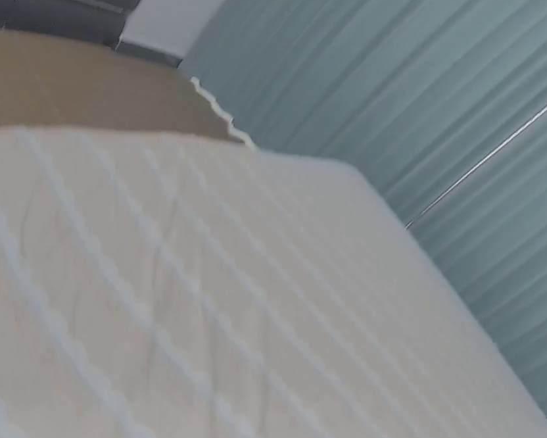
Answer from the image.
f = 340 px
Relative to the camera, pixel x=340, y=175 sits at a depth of 45 in.
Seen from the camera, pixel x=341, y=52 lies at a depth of 64 in.
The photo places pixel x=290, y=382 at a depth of 14 in.
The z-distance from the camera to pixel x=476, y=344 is 36 in.
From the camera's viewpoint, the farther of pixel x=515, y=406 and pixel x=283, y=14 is pixel x=283, y=14.
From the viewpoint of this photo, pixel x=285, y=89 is 71 in away.
